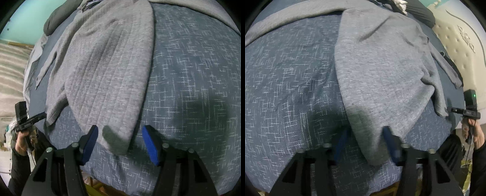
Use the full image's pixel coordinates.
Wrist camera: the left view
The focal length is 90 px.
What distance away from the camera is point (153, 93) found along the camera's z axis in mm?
116

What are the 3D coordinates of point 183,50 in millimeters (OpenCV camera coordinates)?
(94, -79, 96)

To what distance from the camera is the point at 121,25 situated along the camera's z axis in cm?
16.1

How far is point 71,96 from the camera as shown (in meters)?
0.16

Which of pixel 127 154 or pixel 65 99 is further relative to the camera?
pixel 65 99

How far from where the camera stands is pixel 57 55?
310 mm

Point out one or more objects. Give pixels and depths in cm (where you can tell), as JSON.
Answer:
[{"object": "turquoise wall", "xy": [27, 19]}, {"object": "bedspread", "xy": [196, 75], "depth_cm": 8.7}, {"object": "sweater", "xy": [108, 72], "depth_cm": 15.0}, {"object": "dark pillow", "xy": [57, 22]}]

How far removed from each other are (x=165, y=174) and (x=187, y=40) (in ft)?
0.56

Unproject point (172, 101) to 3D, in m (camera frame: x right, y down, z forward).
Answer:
(0.066, -0.002, 0.101)

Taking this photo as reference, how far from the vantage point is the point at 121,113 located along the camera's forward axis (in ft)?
0.42

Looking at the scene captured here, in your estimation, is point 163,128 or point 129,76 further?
point 129,76

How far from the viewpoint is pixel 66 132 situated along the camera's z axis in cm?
21.7

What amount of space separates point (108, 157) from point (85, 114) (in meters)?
0.09

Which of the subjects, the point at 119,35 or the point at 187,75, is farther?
the point at 119,35

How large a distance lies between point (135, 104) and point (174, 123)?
0.06 m

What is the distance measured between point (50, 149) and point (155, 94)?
137 millimetres

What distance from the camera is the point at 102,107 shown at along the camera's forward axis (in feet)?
0.47

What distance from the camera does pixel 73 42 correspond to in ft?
0.89
